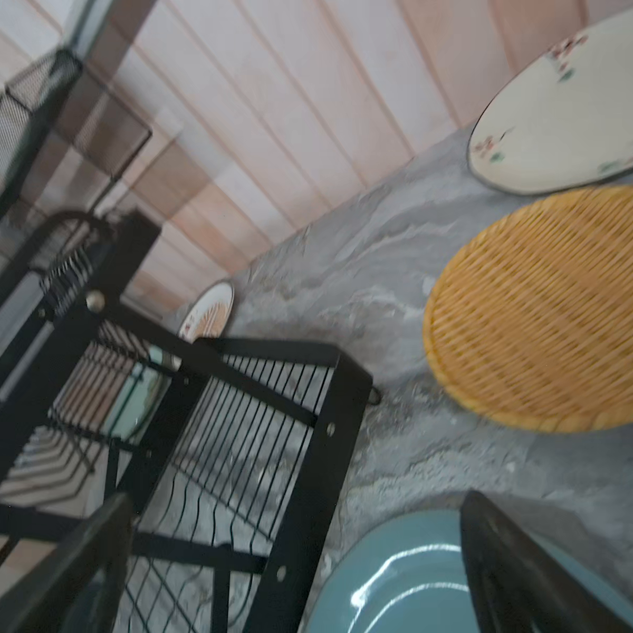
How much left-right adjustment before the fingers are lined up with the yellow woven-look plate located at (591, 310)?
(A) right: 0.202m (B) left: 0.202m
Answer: A
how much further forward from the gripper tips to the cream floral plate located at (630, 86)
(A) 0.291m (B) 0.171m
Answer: A
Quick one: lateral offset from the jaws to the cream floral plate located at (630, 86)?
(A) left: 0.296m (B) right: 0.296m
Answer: B
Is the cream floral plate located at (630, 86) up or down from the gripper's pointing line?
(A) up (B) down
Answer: A
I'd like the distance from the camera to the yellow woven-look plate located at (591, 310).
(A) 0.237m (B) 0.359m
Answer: A
